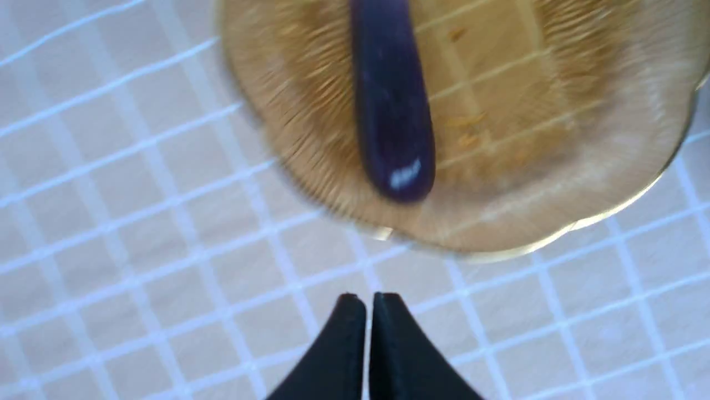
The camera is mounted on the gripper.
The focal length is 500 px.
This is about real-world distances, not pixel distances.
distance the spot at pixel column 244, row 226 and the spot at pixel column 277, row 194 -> 0.028 m
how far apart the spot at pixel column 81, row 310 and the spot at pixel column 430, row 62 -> 0.257 m
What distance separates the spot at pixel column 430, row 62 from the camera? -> 0.281 m
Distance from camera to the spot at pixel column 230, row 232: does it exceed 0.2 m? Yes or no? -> Yes
